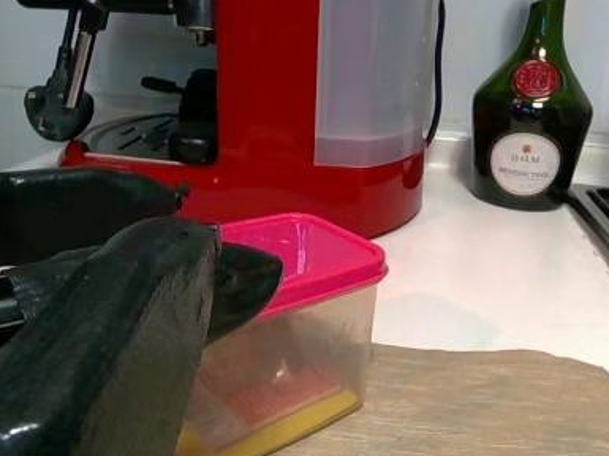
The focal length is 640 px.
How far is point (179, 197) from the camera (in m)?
0.215
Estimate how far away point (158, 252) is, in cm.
7.8
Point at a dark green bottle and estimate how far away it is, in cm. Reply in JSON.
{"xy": [533, 106], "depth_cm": 51.7}
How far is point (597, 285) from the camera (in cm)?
40.2
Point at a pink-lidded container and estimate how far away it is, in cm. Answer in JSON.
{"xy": [287, 376], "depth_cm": 21.9}
